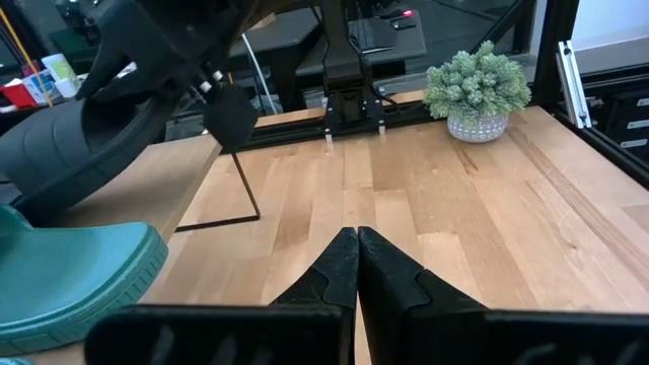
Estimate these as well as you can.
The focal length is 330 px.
[INFO] the round green plant at <477, 86> or point <295, 78> in front: the round green plant at <477, 86>
[INFO] point <274, 250> distance from lens: 43.5 cm
[INFO] camera-to-point <77, 266> distance: 20.6 cm
[INFO] point <482, 202> distance to camera: 43.3 cm
[INFO] point <505, 227> distance to camera: 38.9 cm
[INFO] farthest of point <151, 153> and point <286, 119>: point <286, 119>
[INFO] measured distance the round green plant at <477, 86> to point <151, 153>: 45.4 cm
